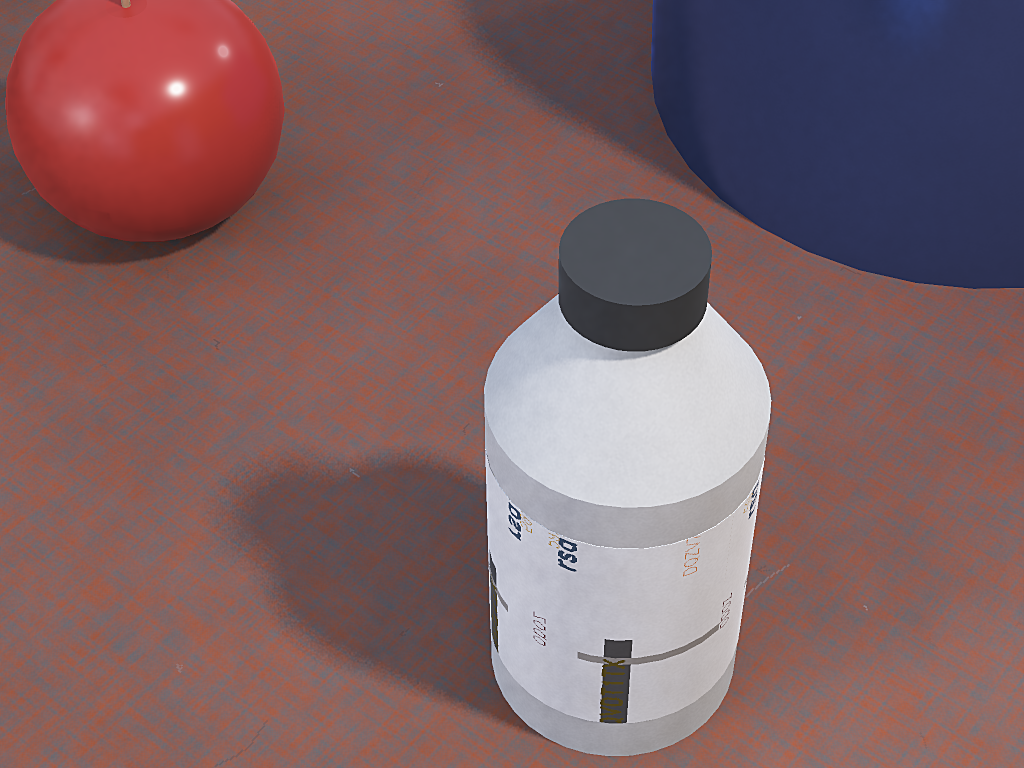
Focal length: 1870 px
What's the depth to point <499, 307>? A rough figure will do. ~55 centimeters
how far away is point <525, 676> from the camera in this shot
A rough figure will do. ~44 centimeters
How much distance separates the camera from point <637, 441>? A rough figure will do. ~38 centimeters
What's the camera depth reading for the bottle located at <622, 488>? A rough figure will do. ~38 centimeters
